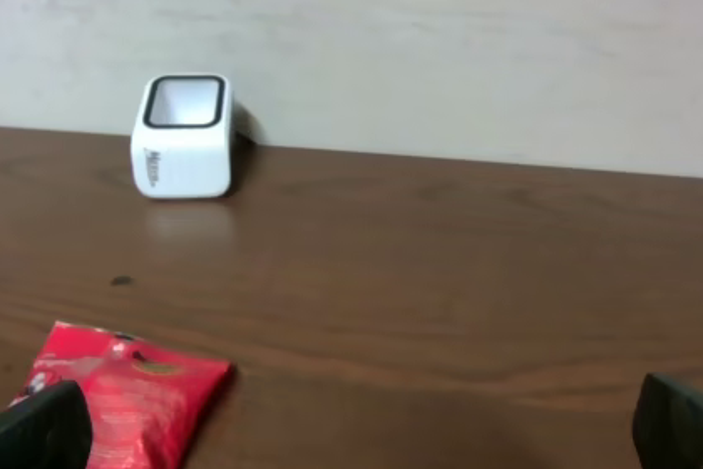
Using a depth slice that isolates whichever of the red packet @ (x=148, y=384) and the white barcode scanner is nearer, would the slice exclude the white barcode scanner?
yes
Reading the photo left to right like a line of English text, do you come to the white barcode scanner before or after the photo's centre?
before
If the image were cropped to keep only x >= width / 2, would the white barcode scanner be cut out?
yes
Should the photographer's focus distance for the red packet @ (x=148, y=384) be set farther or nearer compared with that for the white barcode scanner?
nearer
